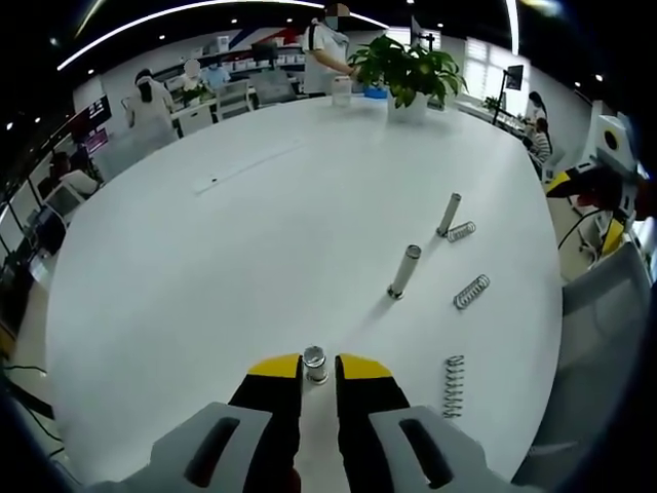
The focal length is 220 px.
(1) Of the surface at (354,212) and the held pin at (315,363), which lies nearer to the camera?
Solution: The held pin at (315,363)
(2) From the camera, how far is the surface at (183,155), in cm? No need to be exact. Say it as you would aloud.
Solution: Forty-nine centimetres
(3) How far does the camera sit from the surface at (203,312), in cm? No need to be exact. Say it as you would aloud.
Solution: Eighteen centimetres
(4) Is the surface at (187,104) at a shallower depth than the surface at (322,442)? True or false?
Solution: False
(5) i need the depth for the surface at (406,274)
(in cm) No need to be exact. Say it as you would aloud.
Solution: Sixteen centimetres
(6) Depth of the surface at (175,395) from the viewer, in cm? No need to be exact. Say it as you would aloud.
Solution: Twelve centimetres
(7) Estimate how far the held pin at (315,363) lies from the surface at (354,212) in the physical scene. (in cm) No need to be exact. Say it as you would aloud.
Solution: Twenty-one centimetres
